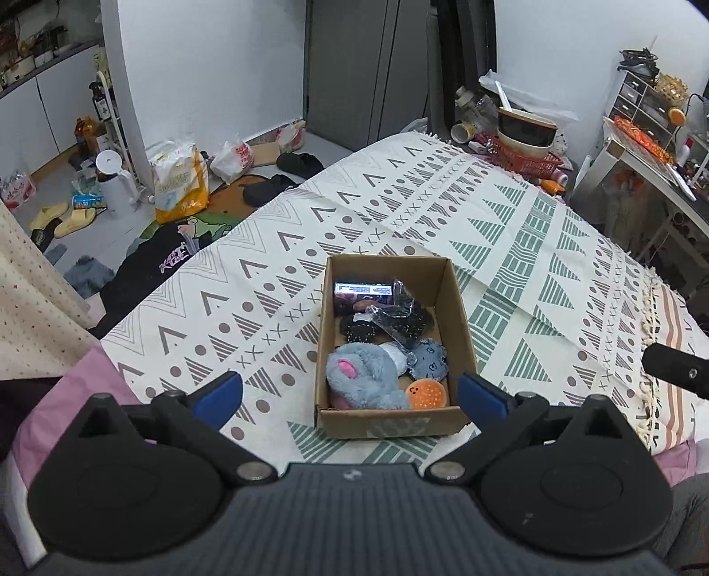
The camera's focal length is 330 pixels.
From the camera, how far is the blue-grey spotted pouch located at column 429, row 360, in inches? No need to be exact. about 15 in
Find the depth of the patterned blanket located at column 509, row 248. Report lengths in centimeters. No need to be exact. about 54 cm
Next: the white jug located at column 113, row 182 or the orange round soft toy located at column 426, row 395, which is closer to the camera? the orange round soft toy
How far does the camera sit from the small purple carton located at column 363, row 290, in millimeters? about 405 mm
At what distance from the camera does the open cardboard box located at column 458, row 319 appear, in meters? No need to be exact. about 0.35 m
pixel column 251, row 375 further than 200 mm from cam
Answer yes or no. yes
